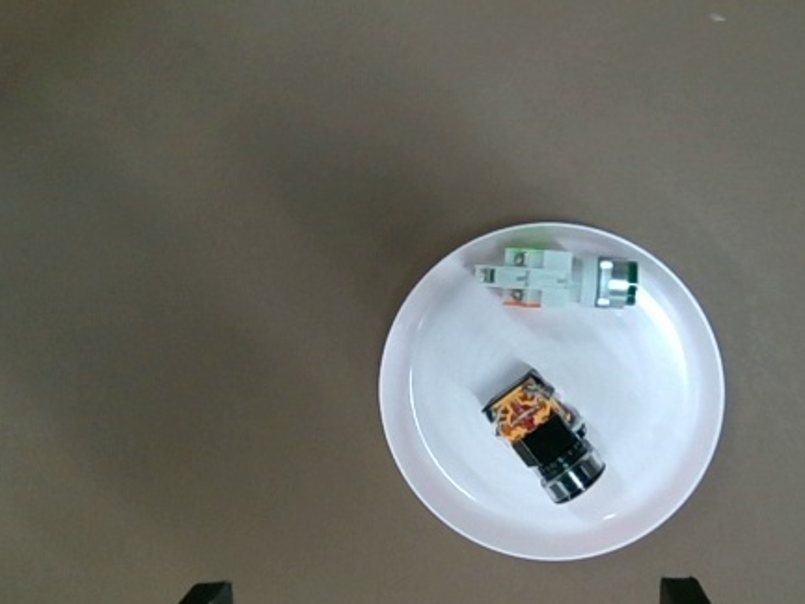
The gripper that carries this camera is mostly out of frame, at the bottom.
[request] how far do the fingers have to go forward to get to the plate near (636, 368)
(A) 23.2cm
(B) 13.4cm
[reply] (A) 23.2cm
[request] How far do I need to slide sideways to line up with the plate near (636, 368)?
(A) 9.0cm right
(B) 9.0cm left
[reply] (A) 9.0cm right
